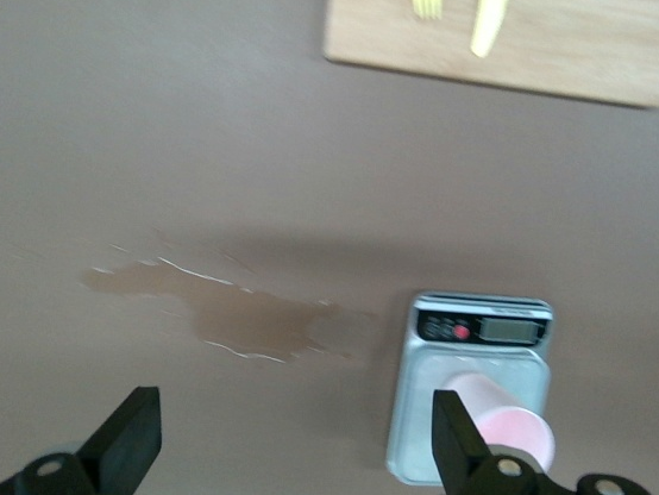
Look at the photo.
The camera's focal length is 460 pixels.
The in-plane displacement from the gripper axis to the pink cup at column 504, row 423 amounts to 15.0 centimetres right and 11.0 centimetres down.
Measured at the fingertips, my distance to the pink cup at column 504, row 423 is 26.3 centimetres.
